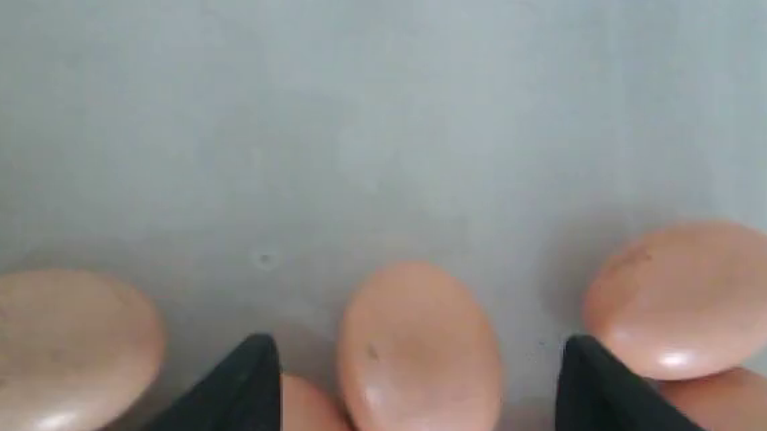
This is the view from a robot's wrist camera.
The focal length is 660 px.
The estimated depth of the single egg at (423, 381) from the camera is 16 centimetres.
